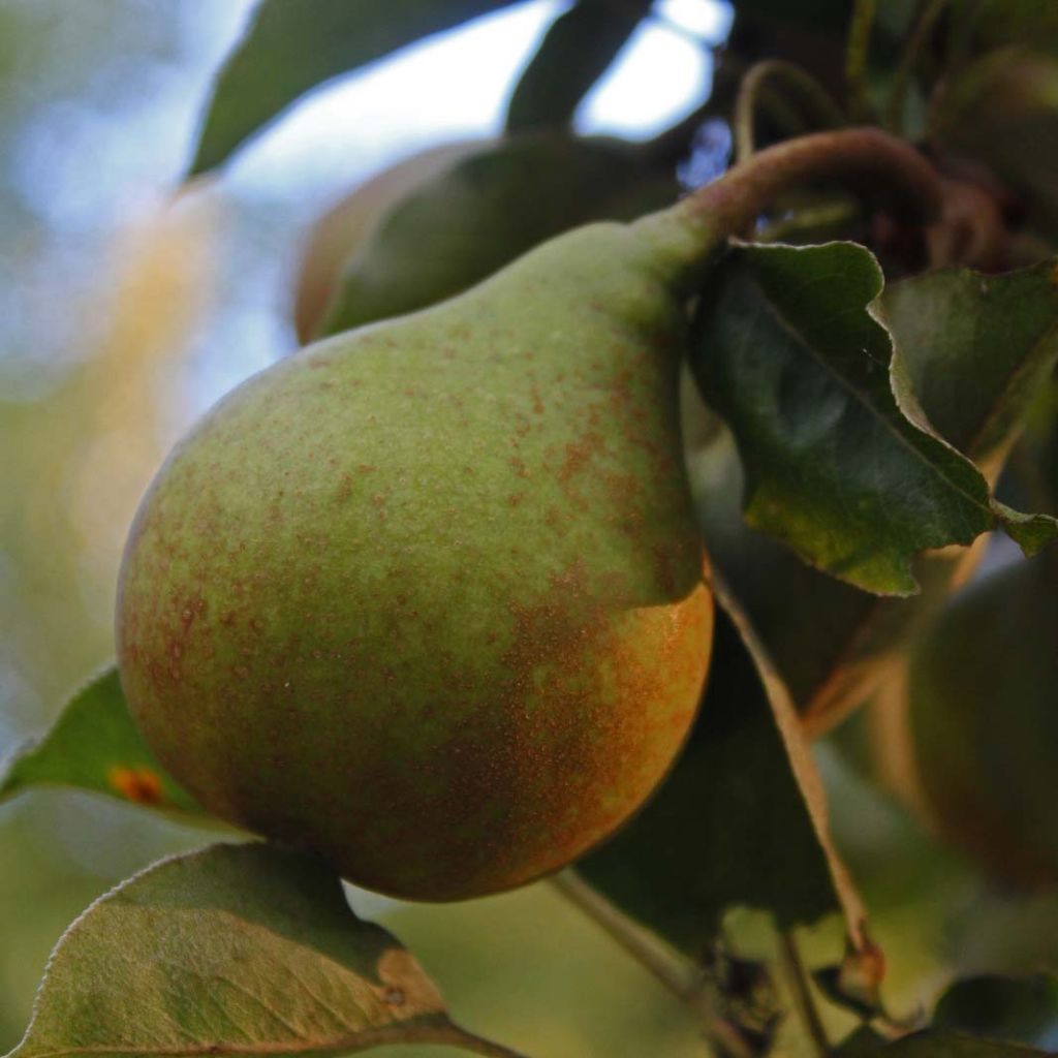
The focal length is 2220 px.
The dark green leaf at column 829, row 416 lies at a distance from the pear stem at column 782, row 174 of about 0.035 m.
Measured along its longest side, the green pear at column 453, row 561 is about 0.092 m.
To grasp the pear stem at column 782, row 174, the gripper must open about 0.005 m.
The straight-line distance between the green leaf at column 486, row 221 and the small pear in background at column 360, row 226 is 0.069 m.
